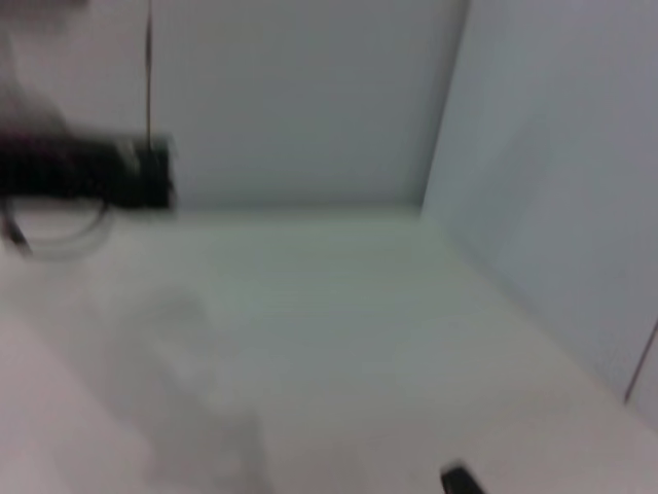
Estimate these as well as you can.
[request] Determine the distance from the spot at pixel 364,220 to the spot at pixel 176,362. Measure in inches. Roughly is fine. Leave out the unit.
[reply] 13
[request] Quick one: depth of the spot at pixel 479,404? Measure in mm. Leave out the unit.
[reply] 528
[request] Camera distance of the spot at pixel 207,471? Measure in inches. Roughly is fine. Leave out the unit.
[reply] 17
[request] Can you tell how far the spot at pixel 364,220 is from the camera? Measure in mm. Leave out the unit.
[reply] 782
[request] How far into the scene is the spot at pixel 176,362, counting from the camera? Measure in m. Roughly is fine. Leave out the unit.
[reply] 0.52
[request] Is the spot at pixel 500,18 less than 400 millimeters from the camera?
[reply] No
